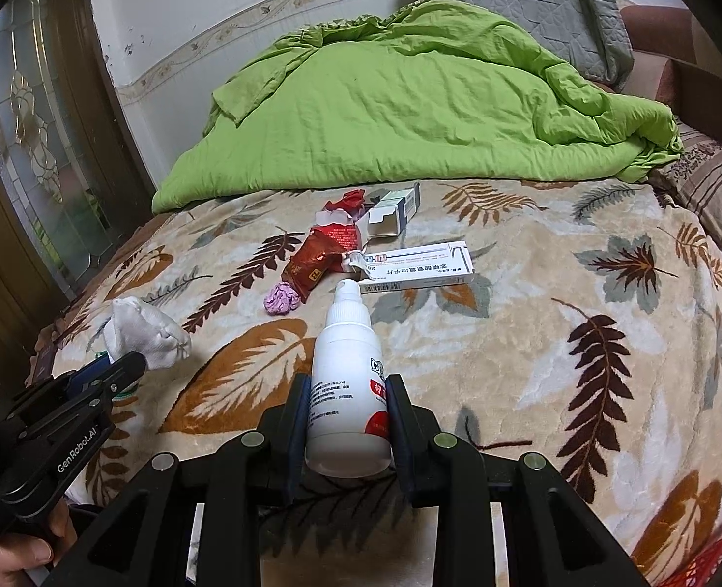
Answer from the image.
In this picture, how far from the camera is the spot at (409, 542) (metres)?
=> 0.119 metres
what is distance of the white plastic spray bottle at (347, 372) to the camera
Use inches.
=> 4.2 inches
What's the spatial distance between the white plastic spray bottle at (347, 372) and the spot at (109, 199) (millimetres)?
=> 1226 millimetres
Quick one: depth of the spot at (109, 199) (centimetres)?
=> 80.1 centimetres
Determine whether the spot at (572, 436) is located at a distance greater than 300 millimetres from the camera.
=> no
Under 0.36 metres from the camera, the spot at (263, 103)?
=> no
